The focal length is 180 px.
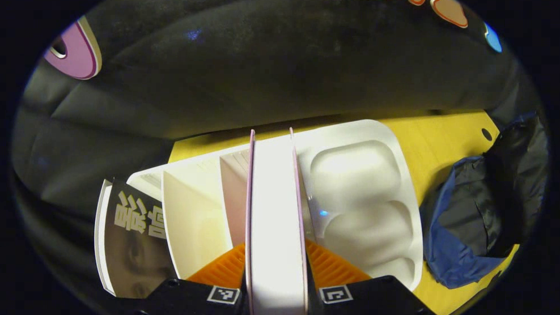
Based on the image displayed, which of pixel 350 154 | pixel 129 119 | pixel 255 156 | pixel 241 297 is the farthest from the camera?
pixel 129 119

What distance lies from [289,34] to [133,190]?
26.4 cm

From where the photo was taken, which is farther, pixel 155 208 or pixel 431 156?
pixel 431 156

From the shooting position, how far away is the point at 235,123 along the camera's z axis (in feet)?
1.089

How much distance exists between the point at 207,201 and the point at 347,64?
12.34 inches

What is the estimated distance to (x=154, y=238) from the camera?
158 millimetres

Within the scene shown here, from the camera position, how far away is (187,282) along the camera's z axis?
2.36 inches

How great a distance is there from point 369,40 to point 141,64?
0.948ft

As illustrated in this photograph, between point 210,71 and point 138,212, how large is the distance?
213mm

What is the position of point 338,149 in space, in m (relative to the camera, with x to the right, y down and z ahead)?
(0.058, -0.009, 0.171)

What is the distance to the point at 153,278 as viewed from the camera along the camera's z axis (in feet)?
0.399

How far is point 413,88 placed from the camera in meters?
0.252

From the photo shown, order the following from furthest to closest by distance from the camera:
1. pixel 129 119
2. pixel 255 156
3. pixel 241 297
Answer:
pixel 129 119 → pixel 255 156 → pixel 241 297

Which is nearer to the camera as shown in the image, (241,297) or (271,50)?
(241,297)

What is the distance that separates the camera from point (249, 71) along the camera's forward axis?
20.8 cm

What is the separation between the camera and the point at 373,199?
5.66 inches

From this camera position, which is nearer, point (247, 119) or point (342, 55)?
point (342, 55)

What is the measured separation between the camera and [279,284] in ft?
0.254

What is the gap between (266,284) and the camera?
0.255 ft

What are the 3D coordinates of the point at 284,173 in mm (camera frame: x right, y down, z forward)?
(3, 12, 121)

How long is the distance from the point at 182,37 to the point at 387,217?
0.294 metres

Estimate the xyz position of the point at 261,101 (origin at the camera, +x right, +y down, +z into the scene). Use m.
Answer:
(-0.029, -0.102, 0.274)

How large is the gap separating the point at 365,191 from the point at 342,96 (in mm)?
199
